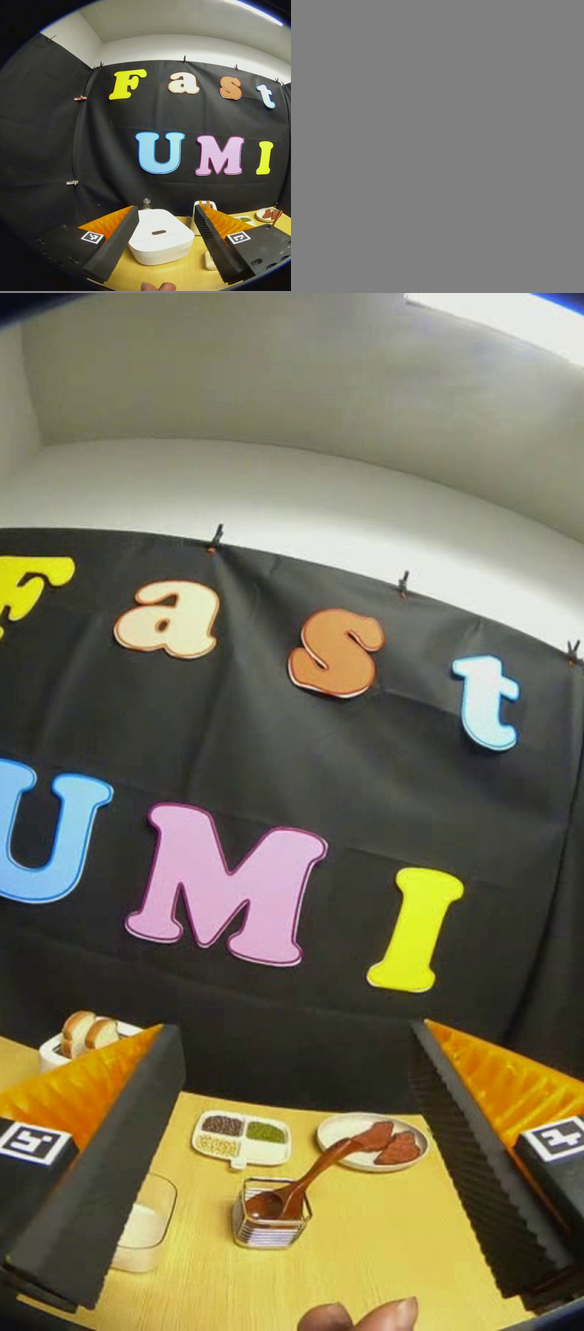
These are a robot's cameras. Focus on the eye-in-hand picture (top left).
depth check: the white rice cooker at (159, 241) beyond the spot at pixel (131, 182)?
No.
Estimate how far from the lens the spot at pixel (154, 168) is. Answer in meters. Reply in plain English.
From the lens, the spot at pixel (154, 168) is about 0.851 meters away.
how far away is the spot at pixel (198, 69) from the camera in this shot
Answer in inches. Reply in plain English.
Along the camera's viewing axis, the spot at pixel (198, 69) is 32.6 inches out.
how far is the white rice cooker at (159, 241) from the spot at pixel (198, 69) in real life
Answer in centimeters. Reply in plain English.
Straight-line distance, the spot at pixel (198, 69) to the white rice cooker at (159, 241): 124.8 centimeters.
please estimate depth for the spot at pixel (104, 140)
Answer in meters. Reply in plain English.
The camera sees the spot at pixel (104, 140) at a depth of 0.916 meters.
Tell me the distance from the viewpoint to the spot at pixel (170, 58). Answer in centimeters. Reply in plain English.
Seen from the camera, the spot at pixel (170, 58) lies at a depth of 88.9 centimeters.
